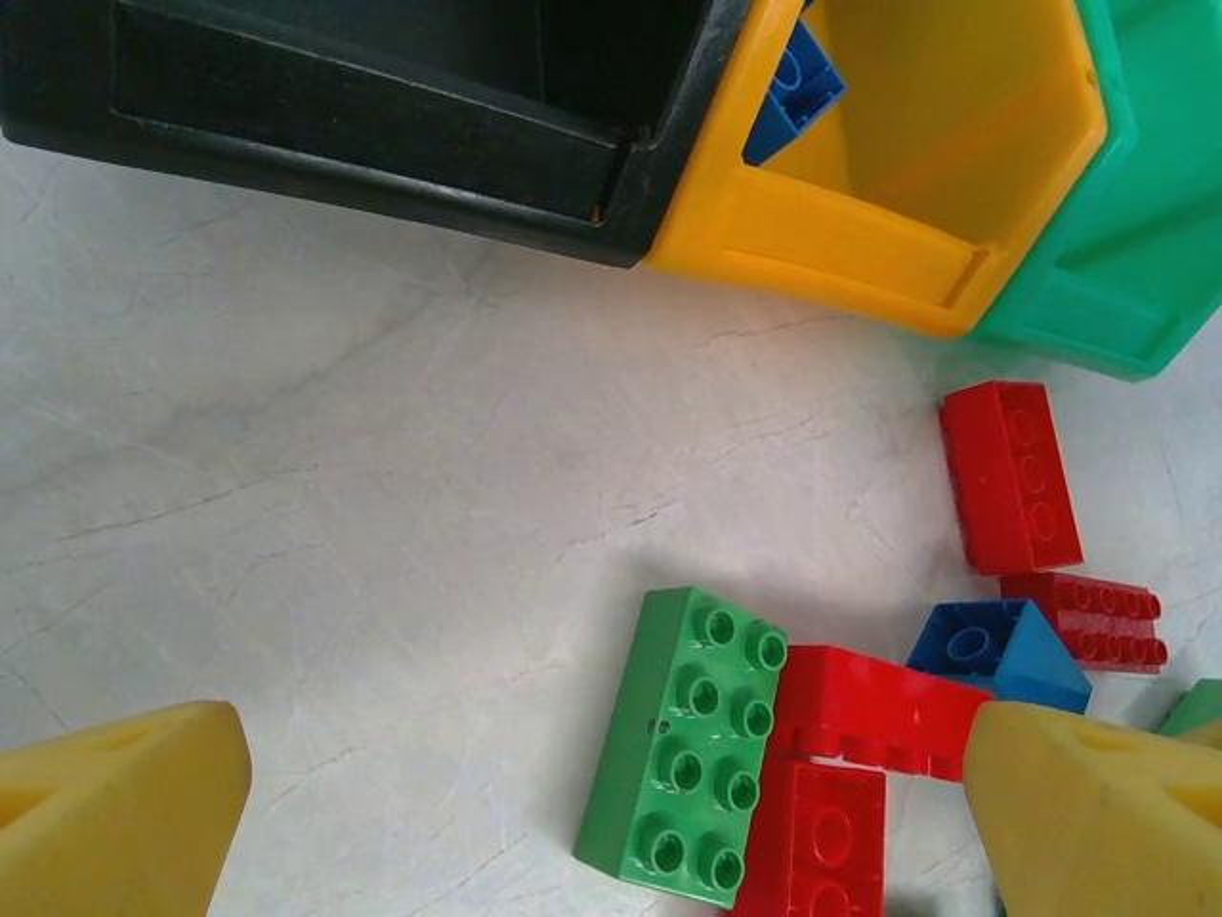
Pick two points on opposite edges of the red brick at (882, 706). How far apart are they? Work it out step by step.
Actual size: about 2.5 cm
Edges: (873, 769), (889, 663)
Size in the image = sqrt((889 - 873)^2 + (769 - 663)^2) = 107 px
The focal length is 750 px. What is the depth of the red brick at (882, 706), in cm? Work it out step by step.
Depth = focal length * actual size / size in the image = 750 * 2.5 / 107 = 17.5 cm
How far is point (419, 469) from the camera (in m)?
0.17
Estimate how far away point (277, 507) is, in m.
0.15
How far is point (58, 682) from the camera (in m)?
0.13
